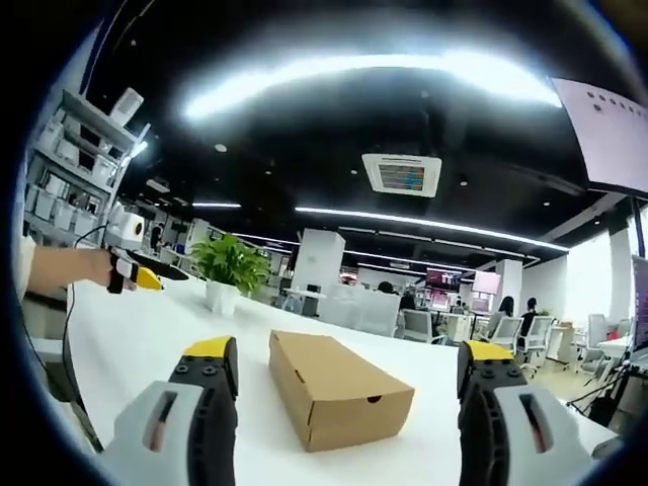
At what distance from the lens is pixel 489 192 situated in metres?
2.586

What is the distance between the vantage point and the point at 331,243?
523.3 centimetres

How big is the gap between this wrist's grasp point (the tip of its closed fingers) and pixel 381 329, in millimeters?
1114

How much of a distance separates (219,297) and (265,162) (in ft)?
9.468

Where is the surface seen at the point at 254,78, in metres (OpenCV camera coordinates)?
(-0.878, -1.717, 1.522)

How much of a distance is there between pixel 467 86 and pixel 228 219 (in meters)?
5.792

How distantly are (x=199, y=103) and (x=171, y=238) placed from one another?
422.8 cm

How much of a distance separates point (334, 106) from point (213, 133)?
1.882m

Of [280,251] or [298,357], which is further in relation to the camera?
[280,251]

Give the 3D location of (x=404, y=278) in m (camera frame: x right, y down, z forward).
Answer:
(1.530, 0.774, 4.917)

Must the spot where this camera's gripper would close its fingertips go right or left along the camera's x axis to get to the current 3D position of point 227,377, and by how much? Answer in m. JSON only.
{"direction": "left", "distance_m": 0.062}

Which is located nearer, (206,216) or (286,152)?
(286,152)

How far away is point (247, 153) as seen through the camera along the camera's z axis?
2.860 m

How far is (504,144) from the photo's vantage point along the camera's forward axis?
5.499ft

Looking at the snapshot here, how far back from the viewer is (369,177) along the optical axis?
3055 mm

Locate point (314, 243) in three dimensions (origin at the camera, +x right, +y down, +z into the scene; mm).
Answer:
(-645, -79, 5196)

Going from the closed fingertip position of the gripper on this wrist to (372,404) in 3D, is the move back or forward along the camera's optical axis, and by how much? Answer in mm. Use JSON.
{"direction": "forward", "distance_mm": 84}

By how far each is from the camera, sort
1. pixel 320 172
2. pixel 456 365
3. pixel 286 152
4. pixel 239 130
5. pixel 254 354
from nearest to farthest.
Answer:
pixel 254 354, pixel 456 365, pixel 239 130, pixel 286 152, pixel 320 172

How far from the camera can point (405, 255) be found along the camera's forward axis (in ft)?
18.172

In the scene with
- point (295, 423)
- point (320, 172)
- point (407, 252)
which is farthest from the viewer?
point (407, 252)

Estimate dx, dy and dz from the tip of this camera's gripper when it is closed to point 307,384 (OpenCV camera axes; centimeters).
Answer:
(-5.3, 11.4, 9.2)

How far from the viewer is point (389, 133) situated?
83.62 inches

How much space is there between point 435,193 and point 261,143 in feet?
8.928

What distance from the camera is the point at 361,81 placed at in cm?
153.1

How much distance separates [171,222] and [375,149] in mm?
5632

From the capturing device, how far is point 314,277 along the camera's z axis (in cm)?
496.5

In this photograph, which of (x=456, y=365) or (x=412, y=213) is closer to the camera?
(x=456, y=365)
